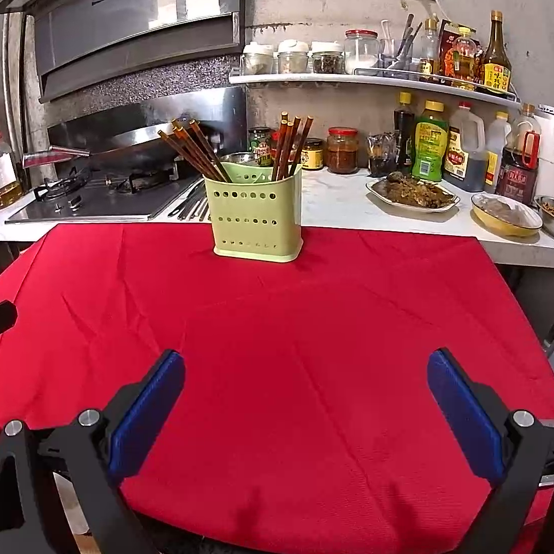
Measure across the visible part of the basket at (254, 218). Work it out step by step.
Actual span: about 15.5 cm
Opposite edges: (253, 166), (253, 259)
Span in pixels = 259 - 166 = 93 px
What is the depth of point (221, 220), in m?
0.465
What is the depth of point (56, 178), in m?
1.030
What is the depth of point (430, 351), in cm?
32.8
